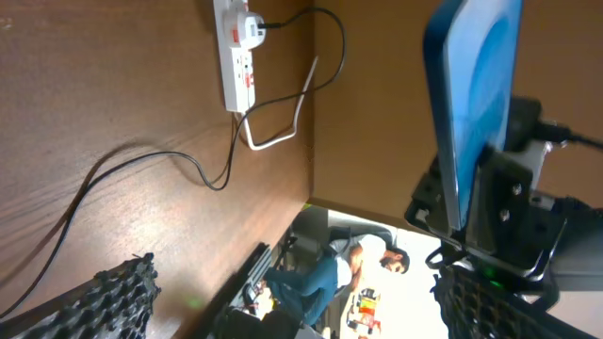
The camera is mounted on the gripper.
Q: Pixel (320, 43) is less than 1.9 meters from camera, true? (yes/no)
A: Yes
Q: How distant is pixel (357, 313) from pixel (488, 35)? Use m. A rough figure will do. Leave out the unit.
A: 3.21
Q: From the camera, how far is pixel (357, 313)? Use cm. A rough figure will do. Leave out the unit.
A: 295
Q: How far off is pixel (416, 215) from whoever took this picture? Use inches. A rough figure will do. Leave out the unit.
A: 10
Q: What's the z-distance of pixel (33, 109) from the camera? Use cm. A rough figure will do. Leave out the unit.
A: 26
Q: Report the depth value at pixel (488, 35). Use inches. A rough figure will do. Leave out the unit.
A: 5
